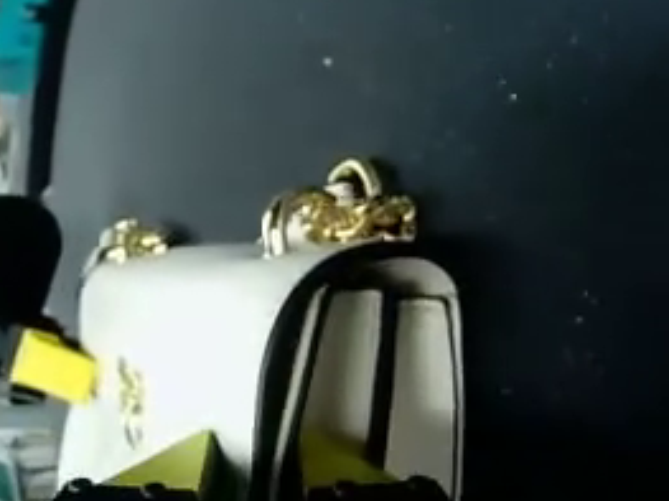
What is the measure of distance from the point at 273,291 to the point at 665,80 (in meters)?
0.086

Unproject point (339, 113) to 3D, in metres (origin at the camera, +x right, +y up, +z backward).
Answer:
(0.002, 0.040, -0.154)

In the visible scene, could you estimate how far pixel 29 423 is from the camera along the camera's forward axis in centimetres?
166.2

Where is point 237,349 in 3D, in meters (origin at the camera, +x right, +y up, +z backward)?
(-0.020, -0.021, -0.113)

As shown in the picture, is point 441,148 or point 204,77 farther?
point 204,77

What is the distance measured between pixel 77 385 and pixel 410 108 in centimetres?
19.5

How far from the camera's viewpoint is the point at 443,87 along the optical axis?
12.1 cm

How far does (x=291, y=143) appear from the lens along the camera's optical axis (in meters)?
0.174

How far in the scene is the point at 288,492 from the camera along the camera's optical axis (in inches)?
3.99

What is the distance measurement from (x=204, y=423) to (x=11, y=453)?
210.0 centimetres

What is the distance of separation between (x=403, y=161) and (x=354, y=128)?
0.023 meters

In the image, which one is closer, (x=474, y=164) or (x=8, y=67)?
(x=474, y=164)

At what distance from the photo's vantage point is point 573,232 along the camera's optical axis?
0.308 ft

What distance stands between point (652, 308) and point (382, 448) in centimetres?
6.2

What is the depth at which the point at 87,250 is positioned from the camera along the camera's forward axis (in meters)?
0.442

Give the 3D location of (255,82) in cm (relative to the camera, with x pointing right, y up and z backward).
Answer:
(-2.9, 6.4, -19.7)

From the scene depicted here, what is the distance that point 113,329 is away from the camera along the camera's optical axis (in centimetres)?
20.1

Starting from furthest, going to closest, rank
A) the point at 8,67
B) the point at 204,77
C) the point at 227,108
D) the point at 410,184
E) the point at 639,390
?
the point at 8,67 → the point at 204,77 → the point at 227,108 → the point at 410,184 → the point at 639,390

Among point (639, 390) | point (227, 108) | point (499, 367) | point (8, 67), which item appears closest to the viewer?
point (639, 390)

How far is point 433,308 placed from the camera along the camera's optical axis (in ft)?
0.372

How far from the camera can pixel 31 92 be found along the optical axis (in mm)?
1243

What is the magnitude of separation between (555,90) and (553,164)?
0.048 feet

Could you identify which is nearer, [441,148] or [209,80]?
[441,148]
